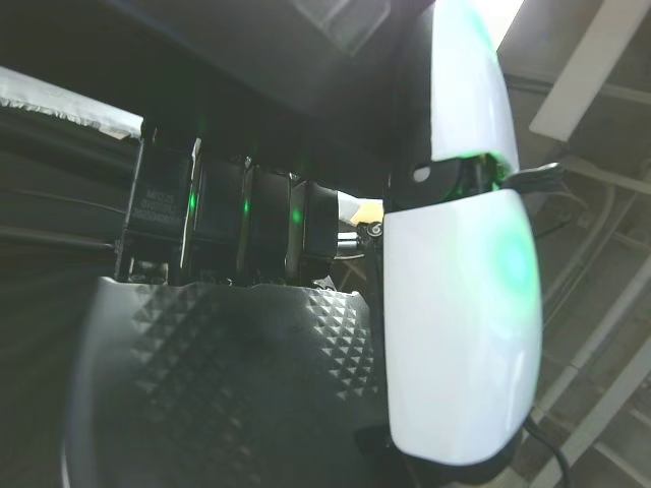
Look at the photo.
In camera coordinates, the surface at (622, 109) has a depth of 6 feet.
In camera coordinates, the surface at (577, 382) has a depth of 7 feet.
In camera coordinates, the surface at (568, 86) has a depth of 6 feet.
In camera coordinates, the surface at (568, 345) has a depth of 7 feet.
